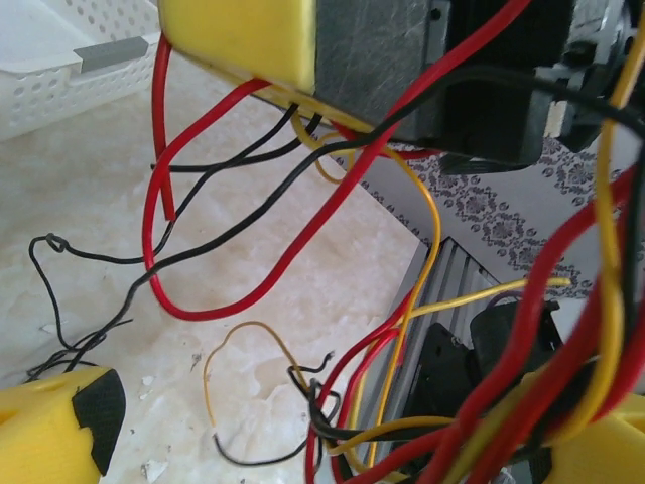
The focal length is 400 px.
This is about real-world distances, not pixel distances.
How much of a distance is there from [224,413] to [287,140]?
389 mm

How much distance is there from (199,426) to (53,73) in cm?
28.3

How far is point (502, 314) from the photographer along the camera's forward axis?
348mm

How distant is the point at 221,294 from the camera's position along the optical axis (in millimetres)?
351

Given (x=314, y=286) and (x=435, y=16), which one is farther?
(x=314, y=286)

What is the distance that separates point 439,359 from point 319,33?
1.391 ft

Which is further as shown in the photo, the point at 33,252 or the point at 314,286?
the point at 314,286

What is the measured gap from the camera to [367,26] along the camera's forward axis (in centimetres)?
8.9

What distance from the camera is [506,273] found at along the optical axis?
0.653m

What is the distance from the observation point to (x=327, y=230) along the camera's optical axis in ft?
1.613

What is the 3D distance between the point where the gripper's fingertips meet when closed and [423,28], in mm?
90

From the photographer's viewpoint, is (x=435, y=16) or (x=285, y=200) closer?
(x=435, y=16)

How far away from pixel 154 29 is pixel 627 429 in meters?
0.494

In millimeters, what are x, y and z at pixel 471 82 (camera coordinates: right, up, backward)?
(42, 44, -105)

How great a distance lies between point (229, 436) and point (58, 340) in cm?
13.3

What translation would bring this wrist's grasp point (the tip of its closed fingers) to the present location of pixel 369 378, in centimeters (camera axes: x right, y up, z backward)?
(5.2, -9.8, -29.8)

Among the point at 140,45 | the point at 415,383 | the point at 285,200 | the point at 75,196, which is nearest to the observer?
the point at 75,196

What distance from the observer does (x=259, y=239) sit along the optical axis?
1.367 ft

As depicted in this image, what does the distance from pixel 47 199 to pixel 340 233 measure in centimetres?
31.0

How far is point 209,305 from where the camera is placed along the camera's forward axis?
1.110 ft

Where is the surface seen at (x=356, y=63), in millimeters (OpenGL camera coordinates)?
(9, 42, -90)

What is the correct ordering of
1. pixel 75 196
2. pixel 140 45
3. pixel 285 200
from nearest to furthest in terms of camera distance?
pixel 75 196, pixel 140 45, pixel 285 200

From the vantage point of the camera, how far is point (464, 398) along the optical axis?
14.41 inches

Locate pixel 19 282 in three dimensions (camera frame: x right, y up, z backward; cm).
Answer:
(-20.1, -2.5, -26.7)

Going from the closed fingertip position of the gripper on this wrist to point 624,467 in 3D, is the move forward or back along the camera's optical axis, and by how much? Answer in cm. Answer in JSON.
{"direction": "back", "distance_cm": 3.1}

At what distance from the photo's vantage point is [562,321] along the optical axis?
0.330m

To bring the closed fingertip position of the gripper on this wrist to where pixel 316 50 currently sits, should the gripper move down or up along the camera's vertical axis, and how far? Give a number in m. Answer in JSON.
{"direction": "up", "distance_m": 0.076}
